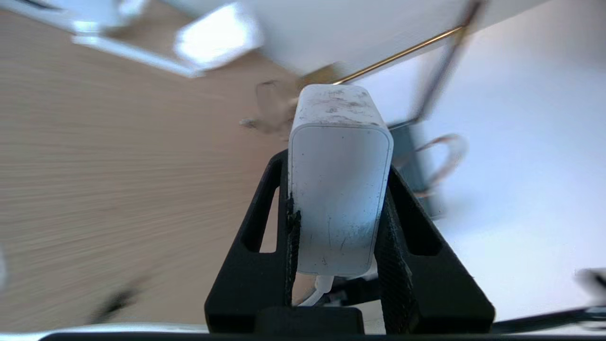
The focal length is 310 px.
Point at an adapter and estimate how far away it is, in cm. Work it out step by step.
Location: (339, 184)
Opposite edges: (287, 177), (386, 184)
Apparent size = sqrt((386 - 287)^2 + (184 - 177)^2) = 99 px
Real size ≈ 2.9 cm
Distance = focal length * real size / apparent size = 310 * 2.9 / 99 = 9.1 cm
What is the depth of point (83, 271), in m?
0.287
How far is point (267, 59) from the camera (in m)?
0.712
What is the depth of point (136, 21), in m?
0.411
